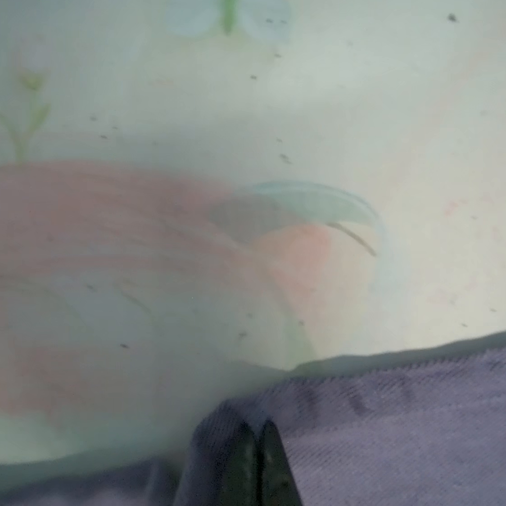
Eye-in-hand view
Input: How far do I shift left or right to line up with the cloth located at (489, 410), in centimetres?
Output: Right: 7.6 centimetres
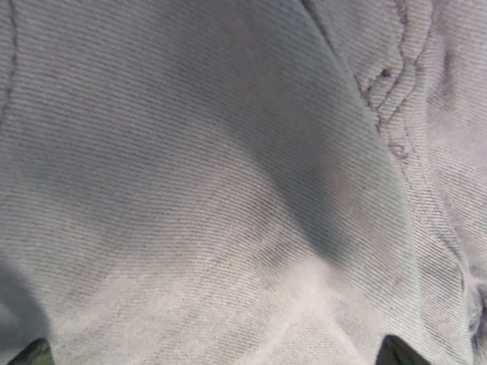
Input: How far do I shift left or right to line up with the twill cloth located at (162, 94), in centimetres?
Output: Left: 1.5 centimetres
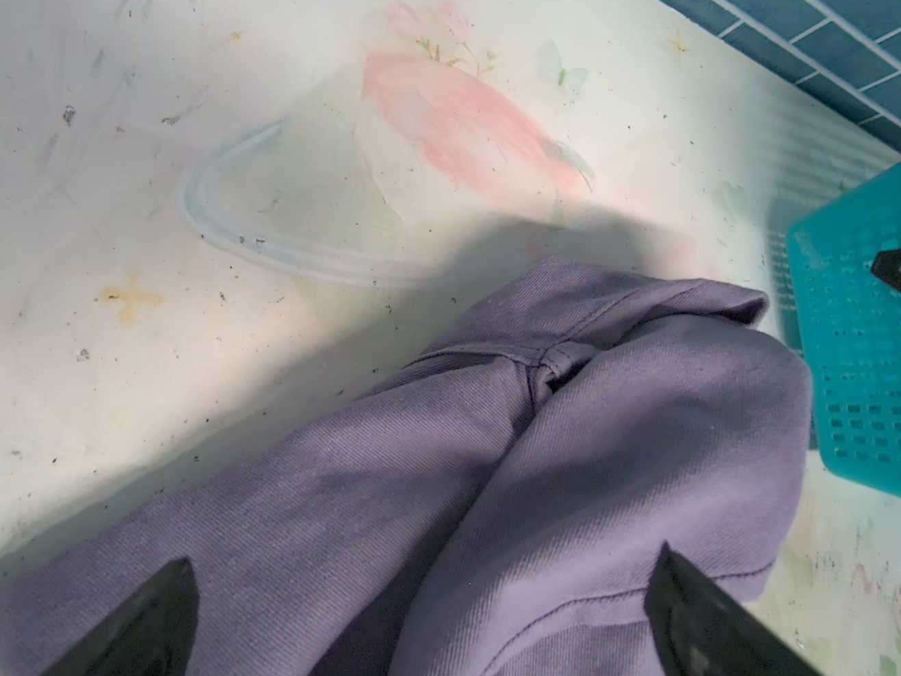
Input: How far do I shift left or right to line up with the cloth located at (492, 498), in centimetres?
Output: Right: 2.6 centimetres
